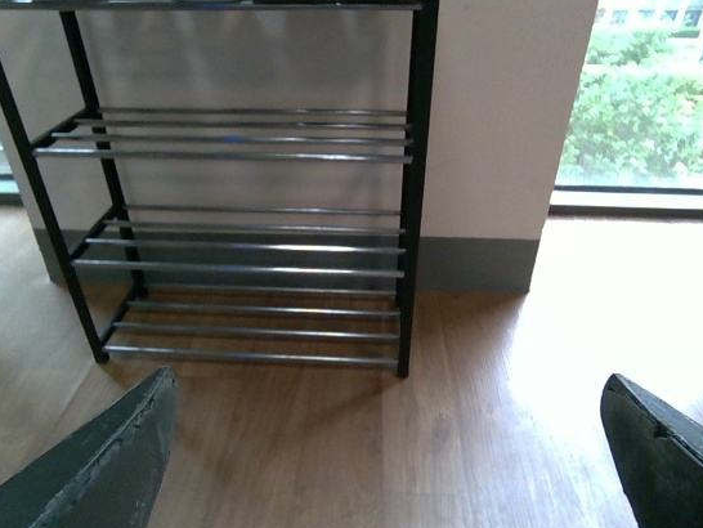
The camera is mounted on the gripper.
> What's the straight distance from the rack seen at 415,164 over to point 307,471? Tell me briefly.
I get 0.420 m.
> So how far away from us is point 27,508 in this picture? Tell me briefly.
I'd estimate 0.062 m.
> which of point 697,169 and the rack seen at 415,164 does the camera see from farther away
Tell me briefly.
Farther: point 697,169
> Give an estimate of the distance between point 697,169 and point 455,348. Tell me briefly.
I get 0.859 m.
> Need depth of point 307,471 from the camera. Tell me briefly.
Estimated at 0.663 m.
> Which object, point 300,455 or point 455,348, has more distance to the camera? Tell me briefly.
Probably point 455,348.
